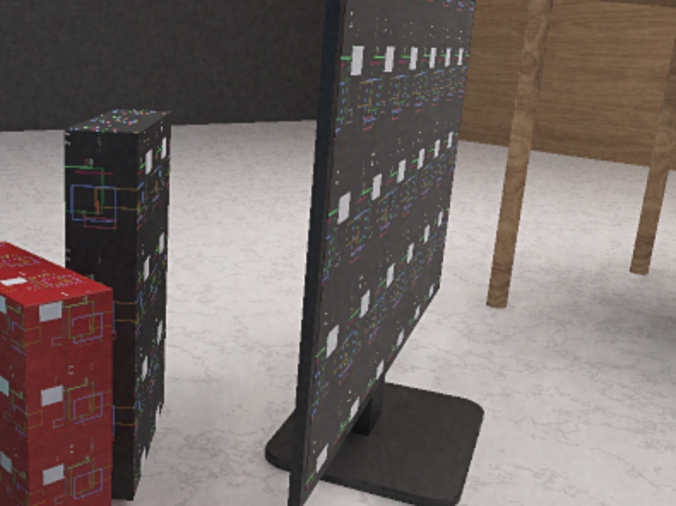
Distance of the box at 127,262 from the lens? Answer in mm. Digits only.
568
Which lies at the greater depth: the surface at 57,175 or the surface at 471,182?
surface at 471,182
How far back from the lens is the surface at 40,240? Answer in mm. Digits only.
1383
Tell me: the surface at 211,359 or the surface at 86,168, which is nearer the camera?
surface at 86,168
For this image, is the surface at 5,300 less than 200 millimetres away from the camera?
no
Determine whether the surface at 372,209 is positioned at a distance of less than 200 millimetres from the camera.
no
